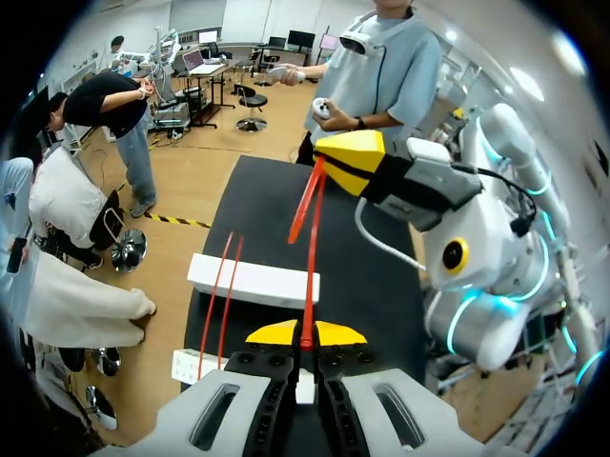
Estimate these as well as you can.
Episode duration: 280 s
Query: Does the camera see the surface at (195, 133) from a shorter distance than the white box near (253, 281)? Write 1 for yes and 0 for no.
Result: 0
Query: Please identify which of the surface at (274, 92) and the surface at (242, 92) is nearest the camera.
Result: The surface at (242, 92)
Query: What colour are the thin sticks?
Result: Red
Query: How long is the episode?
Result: 280 s
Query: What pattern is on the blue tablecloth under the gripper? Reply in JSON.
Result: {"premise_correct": false, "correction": "The table surface under the gripper is black, not blue, and looks plain."}
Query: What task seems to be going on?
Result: Robot arms, apparently teleoperated by a person holding controllers, are handling thin sticks over a table.
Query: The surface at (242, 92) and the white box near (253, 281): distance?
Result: 201.0cm
